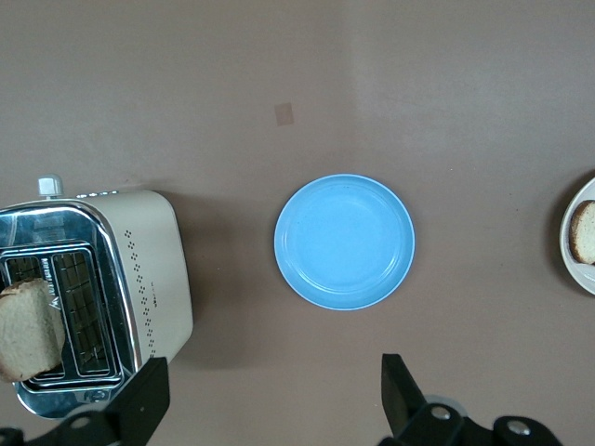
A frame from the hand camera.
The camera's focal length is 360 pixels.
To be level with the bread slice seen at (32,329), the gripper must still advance 8.2 inches.
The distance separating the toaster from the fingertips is 11.1 inches.
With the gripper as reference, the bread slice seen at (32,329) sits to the left.
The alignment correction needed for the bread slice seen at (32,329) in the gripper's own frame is 10.8 inches to the left and 2.6 inches down.
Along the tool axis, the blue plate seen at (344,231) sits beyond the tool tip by 14.4 inches.
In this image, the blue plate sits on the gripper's right.
